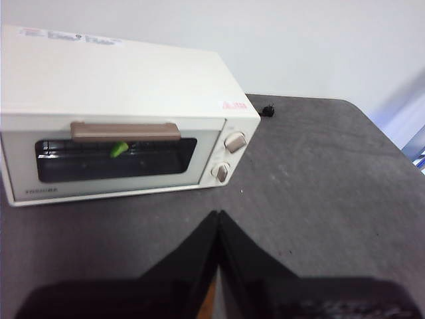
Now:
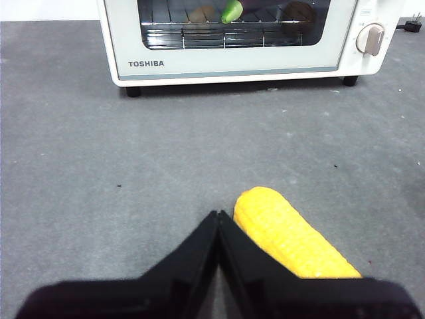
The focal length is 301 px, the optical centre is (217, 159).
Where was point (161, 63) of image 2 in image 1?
[54, 189]
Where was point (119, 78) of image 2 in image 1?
[14, 200]
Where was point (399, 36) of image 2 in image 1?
hidden
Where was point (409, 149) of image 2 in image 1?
hidden
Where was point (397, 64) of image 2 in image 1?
[247, 159]
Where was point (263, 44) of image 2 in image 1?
[143, 174]
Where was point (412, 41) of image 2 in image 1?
[265, 129]
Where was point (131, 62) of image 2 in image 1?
[28, 190]
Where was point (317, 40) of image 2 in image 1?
[184, 171]
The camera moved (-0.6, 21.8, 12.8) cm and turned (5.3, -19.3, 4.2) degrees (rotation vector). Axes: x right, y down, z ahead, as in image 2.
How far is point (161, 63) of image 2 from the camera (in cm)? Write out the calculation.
In image 1: (54, 189)
Lens distortion: small
Corrected for the turn = (54, 189) rotated by (-5.3, 19.3, -4.2) degrees = (170, 220)
Shift in y = 220 - 63 = 157 px
Pixels from centre = 220 - 159 = 61 px
Depth = (focal length × move down - pixels from centre × move ahead) / shift = (301 × 21.8 - 61 × 12.8) / 157 = (6561.8 - 780.8) / 157 = 5781 / 157 = 36.8 cm
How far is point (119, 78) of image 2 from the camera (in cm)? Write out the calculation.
In image 1: (14, 200)
Lens distortion: small
Corrected for the turn = (14, 200) rotated by (-5.3, 19.3, -4.2) degrees = (140, 231)
Shift in y = 231 - 78 = 153 px
Pixels from centre = 231 - 159 = 72 px
Depth = (focal length × move down - pixels from centre × move ahead) / shift = (301 × 21.8 - 72 × 12.8) / 153 = (6561.8 - 921.6) / 153 = 5640.2 / 153 = 36.9 cm
